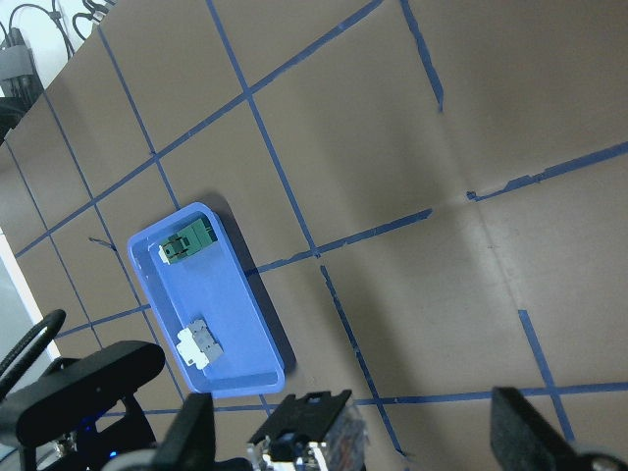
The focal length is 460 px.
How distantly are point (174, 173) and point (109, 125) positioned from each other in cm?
17.4

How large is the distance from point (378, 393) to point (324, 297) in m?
0.16

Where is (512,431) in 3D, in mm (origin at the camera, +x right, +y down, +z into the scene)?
(56, 55, 129)

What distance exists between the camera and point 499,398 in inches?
5.45

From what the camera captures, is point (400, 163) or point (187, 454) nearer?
point (187, 454)

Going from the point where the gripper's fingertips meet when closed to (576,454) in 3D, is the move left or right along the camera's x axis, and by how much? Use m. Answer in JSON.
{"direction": "right", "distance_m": 0.051}

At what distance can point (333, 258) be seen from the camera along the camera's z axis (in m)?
0.63

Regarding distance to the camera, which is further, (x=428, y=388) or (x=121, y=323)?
(x=121, y=323)

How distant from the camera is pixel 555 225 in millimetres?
465

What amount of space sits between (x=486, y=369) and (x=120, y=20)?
745 mm

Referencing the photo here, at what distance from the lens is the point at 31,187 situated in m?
1.04

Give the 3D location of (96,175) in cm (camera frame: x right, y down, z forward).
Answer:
(-42.6, -11.7, 88.5)

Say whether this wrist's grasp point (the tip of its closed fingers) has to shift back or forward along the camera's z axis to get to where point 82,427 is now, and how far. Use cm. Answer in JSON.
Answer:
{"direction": "forward", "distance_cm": 8.7}

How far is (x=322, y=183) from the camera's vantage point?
0.61 m

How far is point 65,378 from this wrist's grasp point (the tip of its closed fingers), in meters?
0.17

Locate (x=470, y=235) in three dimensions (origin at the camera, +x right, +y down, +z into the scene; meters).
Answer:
(0.175, 0.000, 0.517)

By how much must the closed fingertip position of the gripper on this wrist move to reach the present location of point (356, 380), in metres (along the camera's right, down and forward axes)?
(0.048, 0.156, 0.513)

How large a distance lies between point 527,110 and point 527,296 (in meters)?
0.20

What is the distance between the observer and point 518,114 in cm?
45.4

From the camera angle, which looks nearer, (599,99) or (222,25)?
(599,99)

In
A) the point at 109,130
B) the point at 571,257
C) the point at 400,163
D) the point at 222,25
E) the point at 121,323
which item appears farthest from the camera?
the point at 121,323

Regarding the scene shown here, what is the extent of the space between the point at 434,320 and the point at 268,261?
265 millimetres

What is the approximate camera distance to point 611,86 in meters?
0.41

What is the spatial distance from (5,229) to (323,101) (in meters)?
1.04

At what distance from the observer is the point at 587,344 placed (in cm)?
48.2

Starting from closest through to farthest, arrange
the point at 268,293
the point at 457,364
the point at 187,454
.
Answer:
the point at 187,454
the point at 457,364
the point at 268,293

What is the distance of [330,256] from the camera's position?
63.4cm
